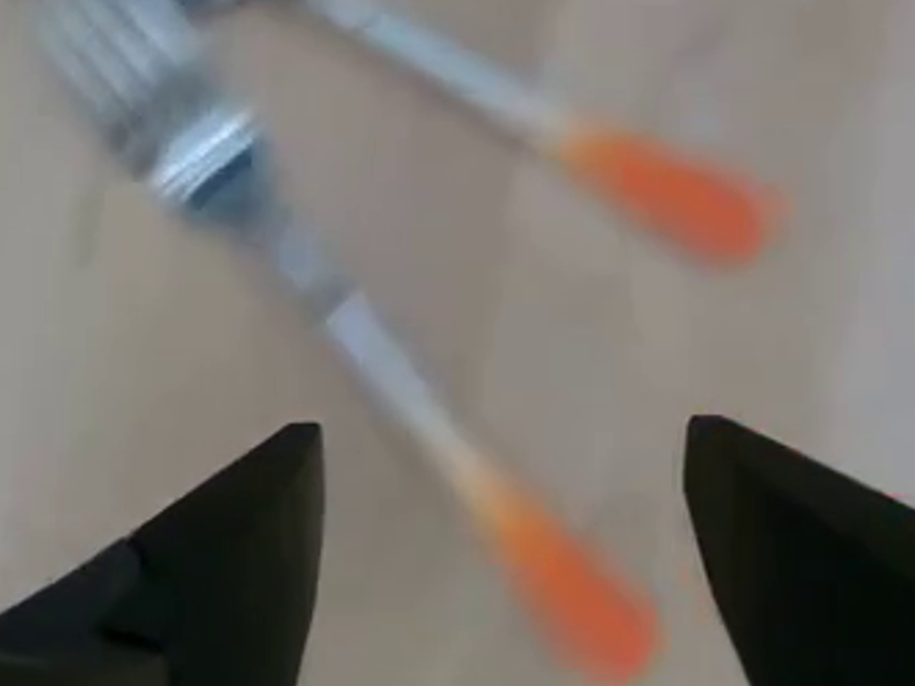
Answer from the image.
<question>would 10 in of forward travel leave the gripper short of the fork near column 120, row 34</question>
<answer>No.</answer>
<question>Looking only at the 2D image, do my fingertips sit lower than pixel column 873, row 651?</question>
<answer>No.</answer>
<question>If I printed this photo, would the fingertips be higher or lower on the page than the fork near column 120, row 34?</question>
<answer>The fingertips are lower in the photo.</answer>
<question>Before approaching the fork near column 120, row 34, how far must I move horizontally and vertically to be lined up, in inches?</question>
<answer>I'd say 3 in left and 2 in up.</answer>
